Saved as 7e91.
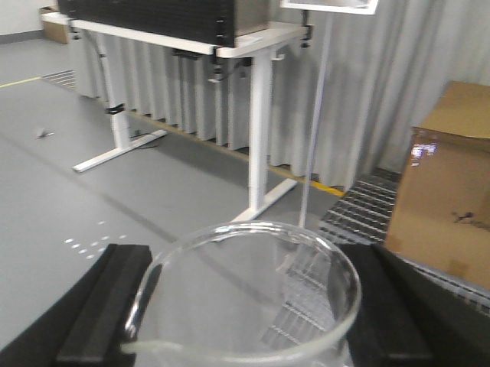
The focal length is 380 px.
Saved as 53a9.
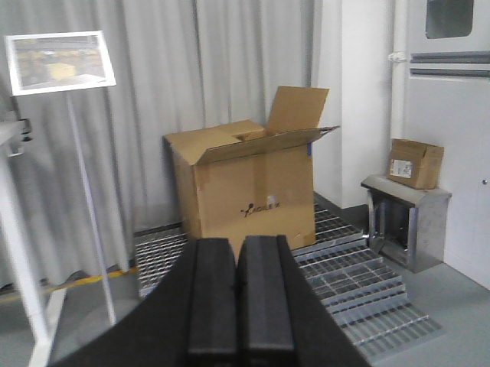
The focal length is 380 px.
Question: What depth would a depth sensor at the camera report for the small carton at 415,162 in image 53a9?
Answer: The small carton at 415,162 in image 53a9 appears at a camera distance of 171.7 cm.

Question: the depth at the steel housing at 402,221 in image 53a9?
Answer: From where the picture was taken, the steel housing at 402,221 in image 53a9 is about 175.5 cm away.

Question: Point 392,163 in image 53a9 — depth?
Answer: Relative to the camera, point 392,163 in image 53a9 sits at a depth of 184.3 cm.

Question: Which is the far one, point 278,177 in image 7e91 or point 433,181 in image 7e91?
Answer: Looking at point 278,177 in image 7e91 and point 433,181 in image 7e91, the one further back is point 278,177 in image 7e91.

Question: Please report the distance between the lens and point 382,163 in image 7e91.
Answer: The estimated depth of point 382,163 in image 7e91 from the camera is 198.3 cm.

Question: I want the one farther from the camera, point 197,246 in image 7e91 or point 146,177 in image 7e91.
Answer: Comparing how far point 197,246 in image 7e91 and point 146,177 in image 7e91 are from the camera, the farther is point 146,177 in image 7e91.

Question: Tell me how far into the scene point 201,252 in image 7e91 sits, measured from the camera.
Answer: Point 201,252 in image 7e91 sits 12.7 cm from the camera.

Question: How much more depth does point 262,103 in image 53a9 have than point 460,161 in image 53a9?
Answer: The additional distance from the camera to point 262,103 in image 53a9, beyond point 460,161 in image 53a9, is 41.6 cm.

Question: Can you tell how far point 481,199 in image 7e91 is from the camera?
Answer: Along the camera's viewing axis, point 481,199 in image 7e91 is 111.4 cm out.

